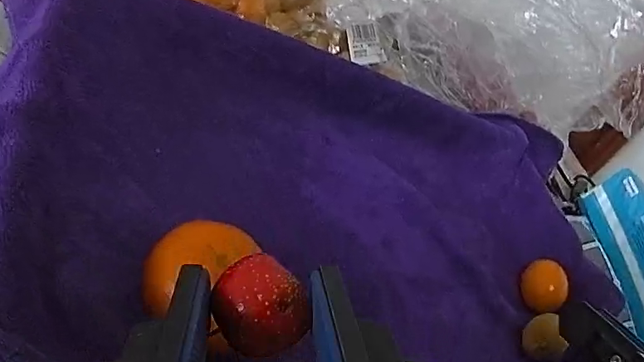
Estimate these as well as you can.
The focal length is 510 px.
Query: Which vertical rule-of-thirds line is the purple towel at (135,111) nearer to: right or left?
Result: Left.
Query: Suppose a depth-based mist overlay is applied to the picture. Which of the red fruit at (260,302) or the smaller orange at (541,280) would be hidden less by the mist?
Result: The red fruit.
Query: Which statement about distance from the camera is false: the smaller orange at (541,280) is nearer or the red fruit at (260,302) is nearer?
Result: The smaller orange is nearer.
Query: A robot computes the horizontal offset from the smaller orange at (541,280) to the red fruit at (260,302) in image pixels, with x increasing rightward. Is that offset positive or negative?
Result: Negative.
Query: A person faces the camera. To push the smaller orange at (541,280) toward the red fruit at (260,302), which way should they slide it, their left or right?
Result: Right.
